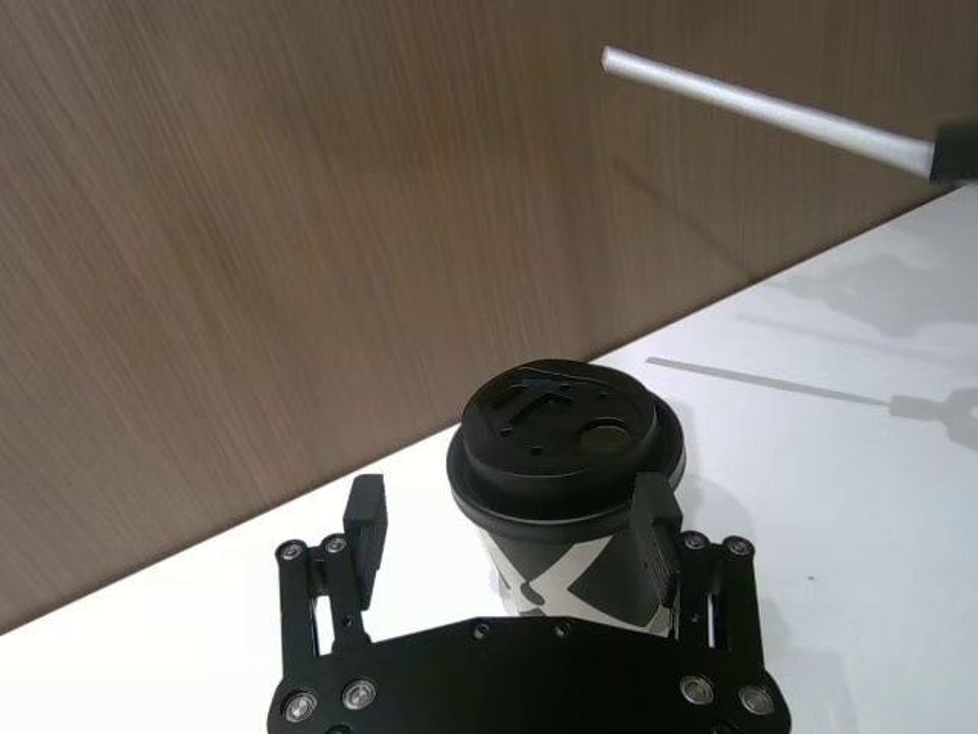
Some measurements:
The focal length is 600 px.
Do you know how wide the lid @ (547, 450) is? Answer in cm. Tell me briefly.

Something like 8.5 centimeters.

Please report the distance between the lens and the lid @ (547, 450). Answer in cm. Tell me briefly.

20.1 centimeters from the camera.

